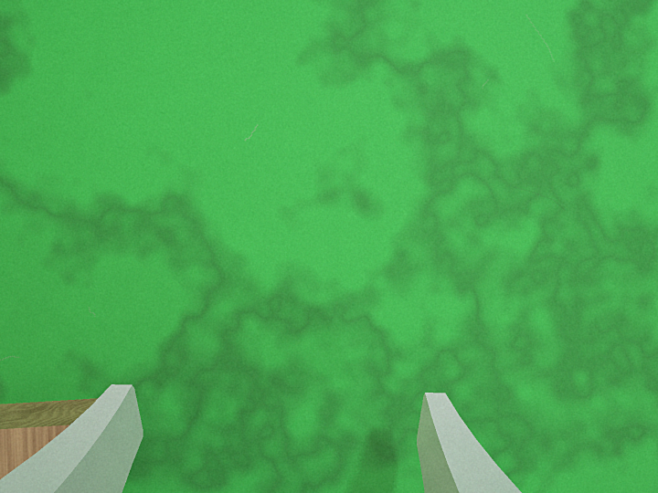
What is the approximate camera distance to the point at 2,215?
14.1 cm

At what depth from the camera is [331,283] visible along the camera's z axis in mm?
143

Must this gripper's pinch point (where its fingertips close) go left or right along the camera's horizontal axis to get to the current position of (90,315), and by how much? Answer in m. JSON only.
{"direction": "left", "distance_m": 0.058}

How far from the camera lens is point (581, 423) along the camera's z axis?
14.3 centimetres

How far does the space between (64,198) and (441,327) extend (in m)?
0.119

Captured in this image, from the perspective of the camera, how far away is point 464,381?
5.61 inches

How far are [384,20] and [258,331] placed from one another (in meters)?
0.102

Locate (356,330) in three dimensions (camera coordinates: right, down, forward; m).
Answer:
(0.008, 0.025, 0.142)

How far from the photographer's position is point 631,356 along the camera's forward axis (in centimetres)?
14.4

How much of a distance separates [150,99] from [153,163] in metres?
0.019

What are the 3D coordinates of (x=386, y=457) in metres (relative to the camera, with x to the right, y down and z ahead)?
(0.017, 0.063, 0.141)

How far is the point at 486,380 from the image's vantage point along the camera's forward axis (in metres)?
0.143

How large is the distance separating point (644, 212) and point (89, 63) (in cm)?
17.5

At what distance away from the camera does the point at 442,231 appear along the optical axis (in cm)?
14.4

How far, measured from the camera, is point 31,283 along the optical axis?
0.140m

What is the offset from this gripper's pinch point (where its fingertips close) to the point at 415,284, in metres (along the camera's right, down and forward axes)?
(0.038, -0.031, 0.023)

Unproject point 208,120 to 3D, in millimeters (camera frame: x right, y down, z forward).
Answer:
(-36, -38, 144)

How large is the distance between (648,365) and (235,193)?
0.443 ft

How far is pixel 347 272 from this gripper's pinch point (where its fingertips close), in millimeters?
45

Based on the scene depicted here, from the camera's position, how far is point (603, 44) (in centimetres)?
14.7

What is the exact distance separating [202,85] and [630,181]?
13.4 centimetres
